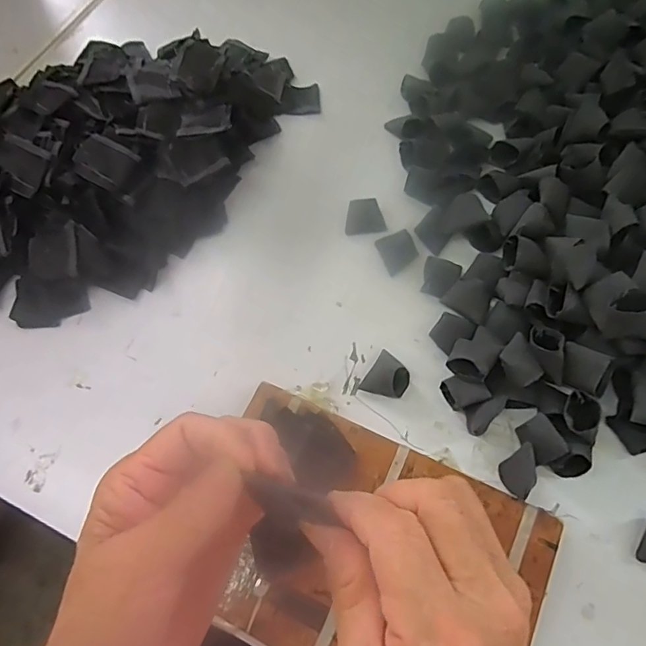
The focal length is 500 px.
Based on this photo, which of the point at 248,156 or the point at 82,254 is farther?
the point at 248,156

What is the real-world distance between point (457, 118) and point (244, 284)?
0.973 ft

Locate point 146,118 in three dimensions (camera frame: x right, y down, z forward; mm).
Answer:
(-179, -208, 512)

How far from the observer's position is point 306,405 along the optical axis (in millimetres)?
442

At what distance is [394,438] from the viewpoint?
439 mm

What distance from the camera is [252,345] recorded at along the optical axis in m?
0.49

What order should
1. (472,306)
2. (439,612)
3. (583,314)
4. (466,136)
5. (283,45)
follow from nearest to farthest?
(439,612)
(583,314)
(472,306)
(466,136)
(283,45)

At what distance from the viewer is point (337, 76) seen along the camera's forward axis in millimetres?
638

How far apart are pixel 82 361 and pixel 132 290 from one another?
0.08 meters

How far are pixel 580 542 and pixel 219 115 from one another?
50.3cm

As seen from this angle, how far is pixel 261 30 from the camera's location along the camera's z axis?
27.48 inches

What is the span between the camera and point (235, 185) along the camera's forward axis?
0.55m

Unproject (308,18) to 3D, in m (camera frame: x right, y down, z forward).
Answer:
(-0.021, -0.436, 0.719)

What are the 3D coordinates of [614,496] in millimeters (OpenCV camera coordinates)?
(238, 142, 411)

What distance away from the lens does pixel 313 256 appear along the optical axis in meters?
0.53

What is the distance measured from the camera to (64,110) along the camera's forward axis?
1.709 feet

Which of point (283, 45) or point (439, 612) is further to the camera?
point (283, 45)

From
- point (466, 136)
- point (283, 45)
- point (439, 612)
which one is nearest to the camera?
point (439, 612)

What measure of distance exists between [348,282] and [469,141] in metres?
0.21

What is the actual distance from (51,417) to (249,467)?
346 mm

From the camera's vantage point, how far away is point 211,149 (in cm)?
51.2

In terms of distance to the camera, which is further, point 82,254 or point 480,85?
point 480,85

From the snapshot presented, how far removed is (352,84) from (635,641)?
2.035ft
